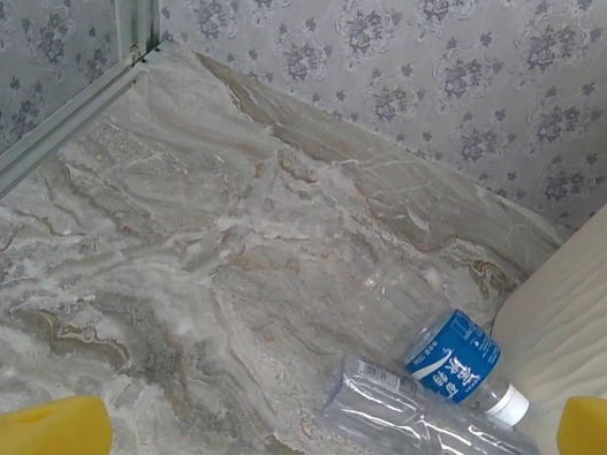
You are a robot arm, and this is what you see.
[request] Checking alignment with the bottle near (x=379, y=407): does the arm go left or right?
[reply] right
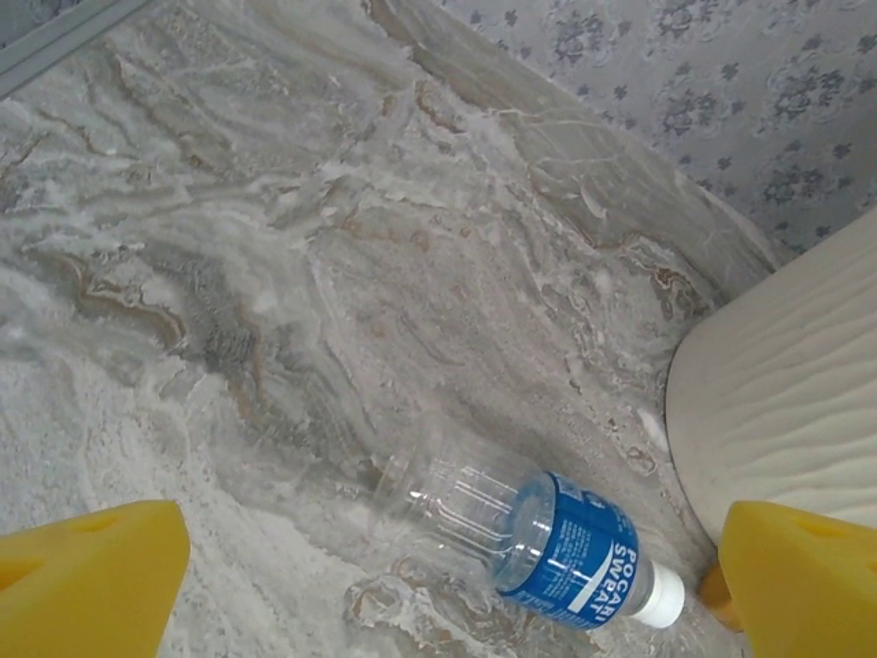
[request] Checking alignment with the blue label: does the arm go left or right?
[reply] right
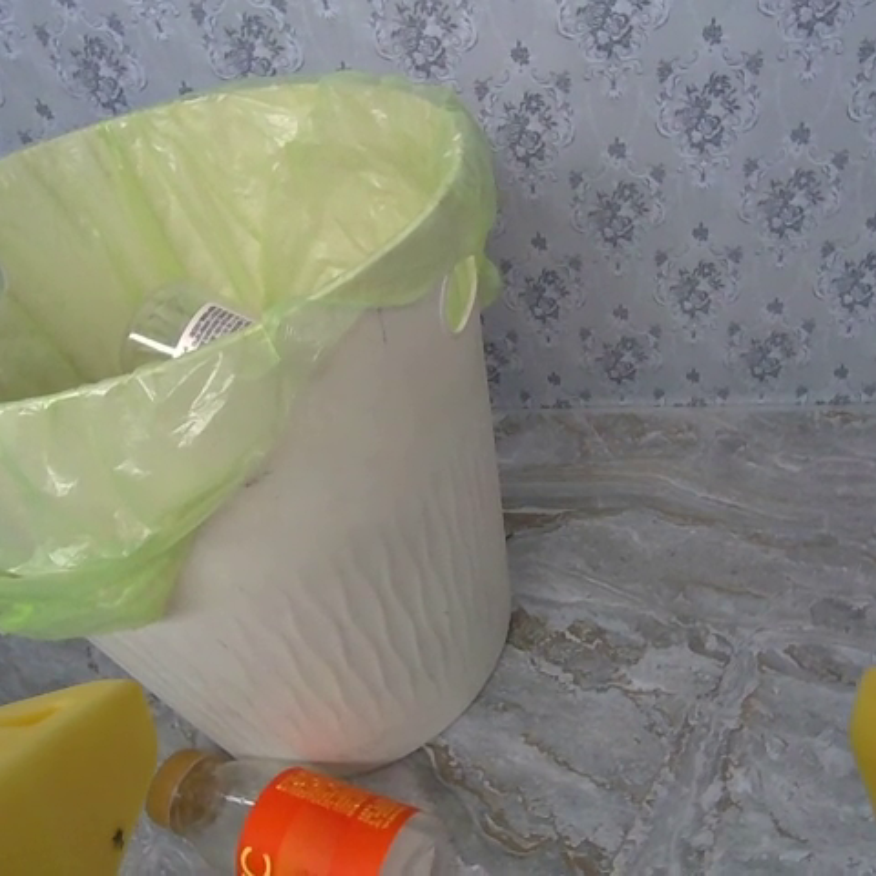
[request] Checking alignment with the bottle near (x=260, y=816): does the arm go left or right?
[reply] left
